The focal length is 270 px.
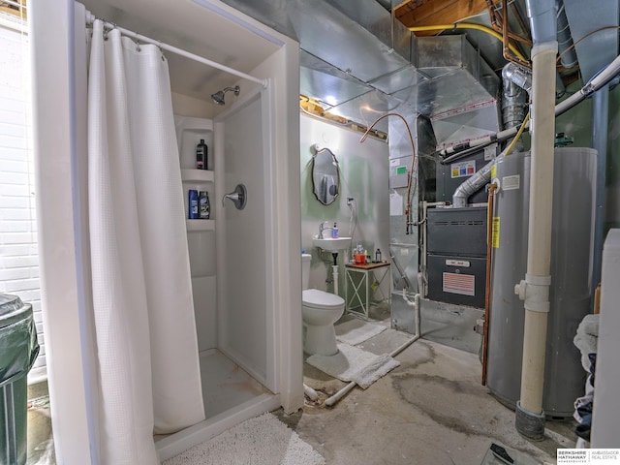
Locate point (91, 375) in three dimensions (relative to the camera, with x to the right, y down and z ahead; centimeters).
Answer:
(-84, 55, 105)

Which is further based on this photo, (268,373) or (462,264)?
(462,264)

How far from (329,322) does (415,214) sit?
1371 mm

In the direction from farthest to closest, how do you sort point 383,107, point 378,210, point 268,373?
1. point 378,210
2. point 383,107
3. point 268,373

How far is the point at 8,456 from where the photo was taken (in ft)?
3.64

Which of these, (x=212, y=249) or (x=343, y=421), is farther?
(x=212, y=249)

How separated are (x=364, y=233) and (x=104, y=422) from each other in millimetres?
3153

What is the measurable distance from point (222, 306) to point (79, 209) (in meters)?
1.45

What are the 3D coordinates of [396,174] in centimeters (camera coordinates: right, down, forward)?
(91, -61, 289)

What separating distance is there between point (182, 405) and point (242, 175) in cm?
142

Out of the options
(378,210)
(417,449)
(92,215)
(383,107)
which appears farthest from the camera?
(378,210)

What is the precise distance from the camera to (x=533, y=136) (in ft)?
4.52

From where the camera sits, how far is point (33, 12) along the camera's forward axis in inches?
36.6

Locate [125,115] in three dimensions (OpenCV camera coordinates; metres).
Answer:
(-0.79, -0.50, 1.17)

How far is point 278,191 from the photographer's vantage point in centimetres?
162

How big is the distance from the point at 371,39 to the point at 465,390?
2.33 m

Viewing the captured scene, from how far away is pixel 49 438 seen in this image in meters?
1.41

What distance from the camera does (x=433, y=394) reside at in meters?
1.79

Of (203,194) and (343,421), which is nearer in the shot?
(343,421)

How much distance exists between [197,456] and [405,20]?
3135 mm

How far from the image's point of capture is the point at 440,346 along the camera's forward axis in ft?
8.20

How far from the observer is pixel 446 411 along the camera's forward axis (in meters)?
1.63

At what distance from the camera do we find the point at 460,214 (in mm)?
2346
